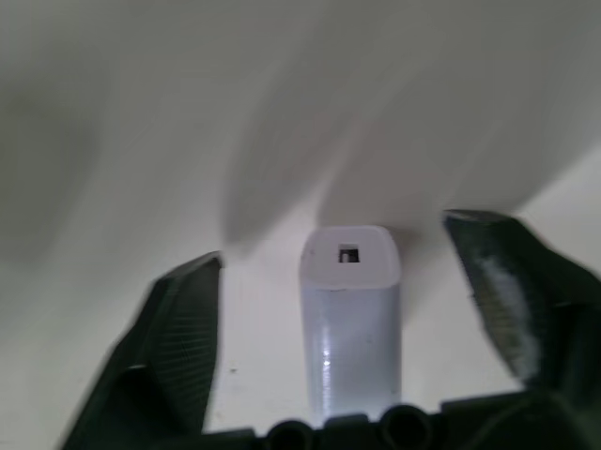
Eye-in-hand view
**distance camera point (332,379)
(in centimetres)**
Around 8.8 cm.

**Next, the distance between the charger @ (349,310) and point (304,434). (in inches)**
roughly 1.1 in

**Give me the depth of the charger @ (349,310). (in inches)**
The charger @ (349,310) sits about 3.2 in away.

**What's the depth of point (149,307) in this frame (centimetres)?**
It's about 7.4 cm away.

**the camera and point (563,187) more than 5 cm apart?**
Yes.

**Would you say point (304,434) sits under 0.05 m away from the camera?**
No.

